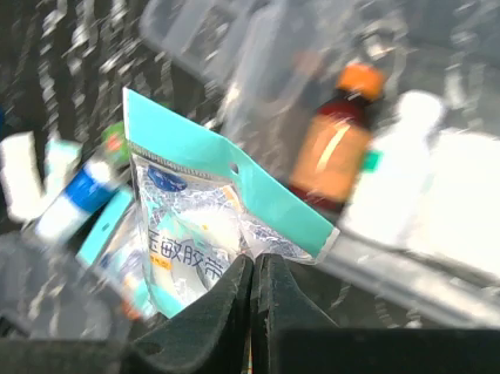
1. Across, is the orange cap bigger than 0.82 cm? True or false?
true
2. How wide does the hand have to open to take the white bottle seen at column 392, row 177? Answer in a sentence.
The true width of the white bottle seen at column 392, row 177 is 4.1 cm.
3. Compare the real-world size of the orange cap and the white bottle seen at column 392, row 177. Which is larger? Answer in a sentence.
Of the orange cap and the white bottle seen at column 392, row 177, the object with the longer maximum extent is the white bottle.
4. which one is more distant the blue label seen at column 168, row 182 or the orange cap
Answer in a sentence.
Ranking the blue label seen at column 168, row 182 and the orange cap by depth, the farther comes out as the orange cap.
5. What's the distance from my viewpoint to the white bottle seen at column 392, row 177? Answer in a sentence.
The depth of the white bottle seen at column 392, row 177 is 29.1 cm.
